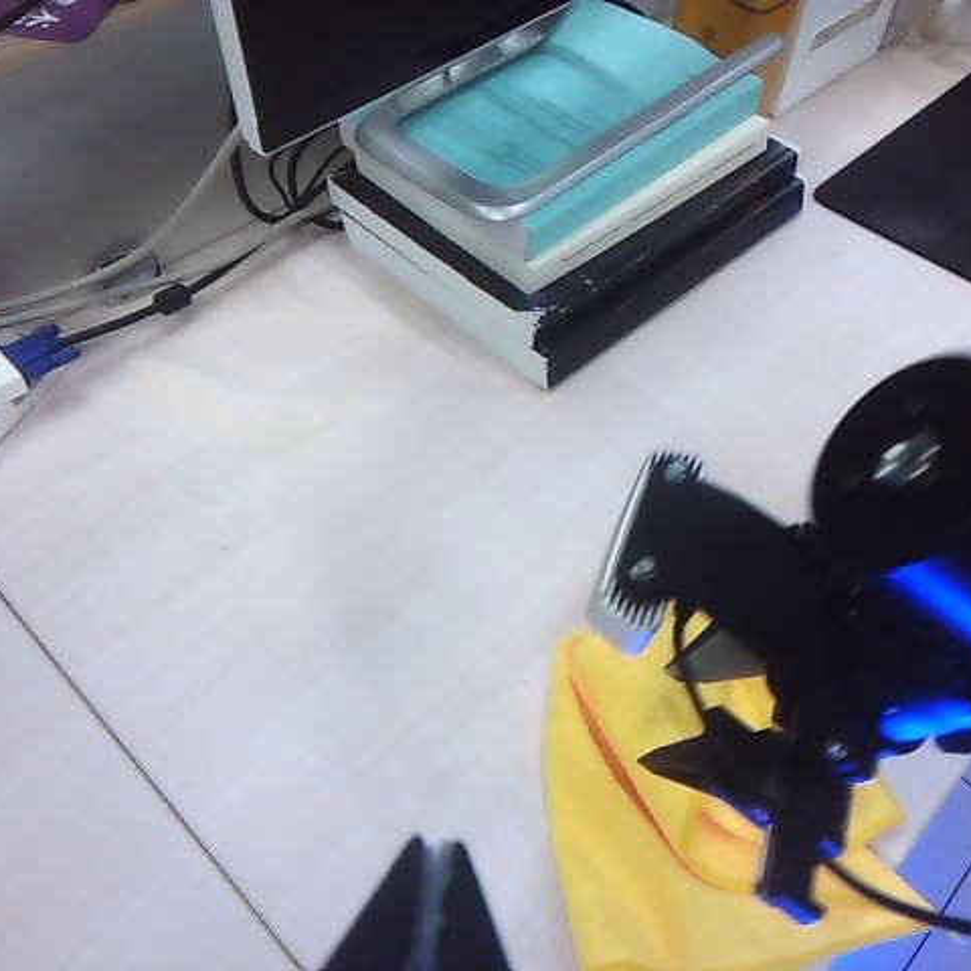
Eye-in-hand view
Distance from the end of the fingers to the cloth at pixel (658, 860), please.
0.360 m from the fingertips.

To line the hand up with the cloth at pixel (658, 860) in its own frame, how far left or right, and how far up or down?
It's 0.068 m to the right and 0.275 m down.

